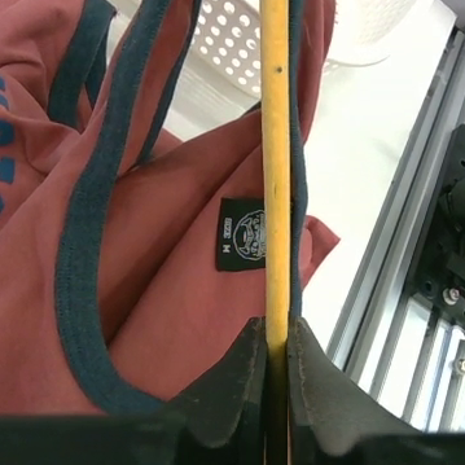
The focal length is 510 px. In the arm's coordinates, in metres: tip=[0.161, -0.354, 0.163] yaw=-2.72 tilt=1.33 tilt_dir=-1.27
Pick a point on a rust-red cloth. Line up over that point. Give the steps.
Rust-red cloth: pixel (35, 275)
Spot straight below the gripper: (151, 409)
Gap right in the picture ≈ -0.070 m
Gap up in the picture ≈ 0.042 m
Picture right, in the arm's axes = (cos(yaw), sin(yaw)) = (cos(-2.72), sin(-2.72)) = (-0.912, -0.409)
Picture up, in the arm's axes = (-sin(yaw), cos(yaw)) = (0.409, -0.912)
Move = gap right * picture right + gap up * picture up = -0.070 * (-0.912, -0.409) + 0.042 * (0.409, -0.912) = (0.081, -0.010) m
Goal = tip + move = (0.161, -0.354) + (0.081, -0.010) = (0.242, -0.364) m
Length of the move = sqrt(0.081^2 + (-0.010)^2) = 0.082 m
Already lined up (within 0.02 m)? 0.082 >= 0.02, so no
